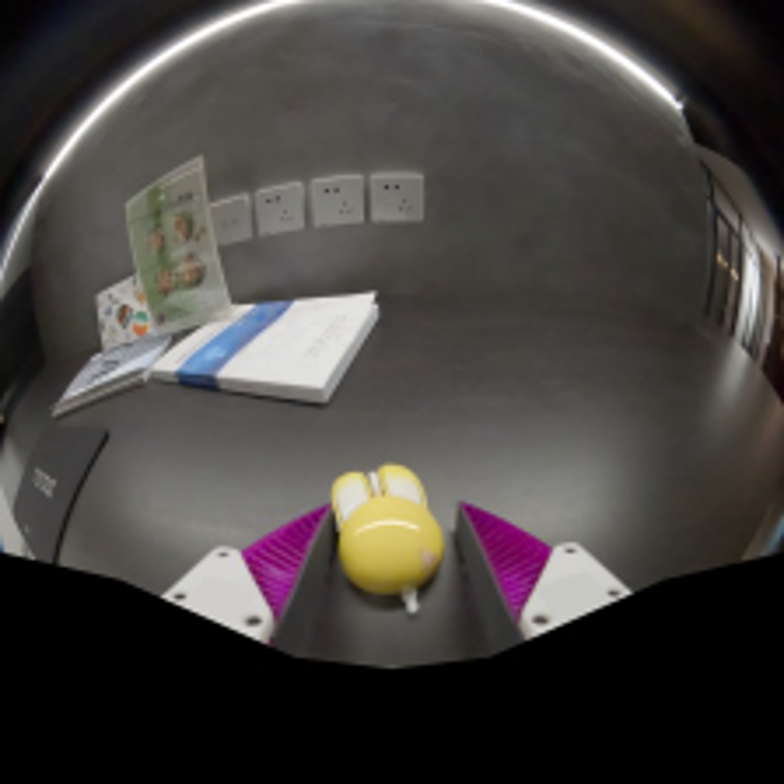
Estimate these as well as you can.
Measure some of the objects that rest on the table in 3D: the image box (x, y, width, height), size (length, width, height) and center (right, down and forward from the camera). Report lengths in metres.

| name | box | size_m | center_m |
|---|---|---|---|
| yellow bunny toy | [332, 466, 112, 146] | [0.088, 0.054, 0.050] | [-0.003, 0.083, 0.163] |

